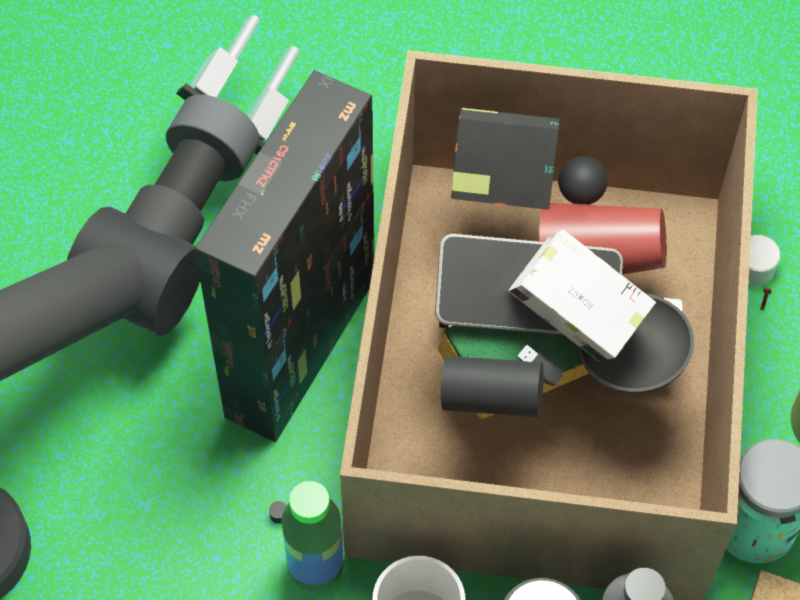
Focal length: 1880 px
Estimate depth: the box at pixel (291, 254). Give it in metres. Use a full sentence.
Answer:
Measured from the camera, the box at pixel (291, 254) is 1.4m away.
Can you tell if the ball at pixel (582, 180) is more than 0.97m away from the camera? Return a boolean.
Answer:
true
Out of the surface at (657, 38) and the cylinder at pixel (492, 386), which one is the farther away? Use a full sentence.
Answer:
Of the surface at (657, 38) and the cylinder at pixel (492, 386), the camera is farther from the surface at (657, 38).
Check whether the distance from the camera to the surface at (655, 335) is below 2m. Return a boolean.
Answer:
true
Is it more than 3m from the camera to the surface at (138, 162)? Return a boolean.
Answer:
false
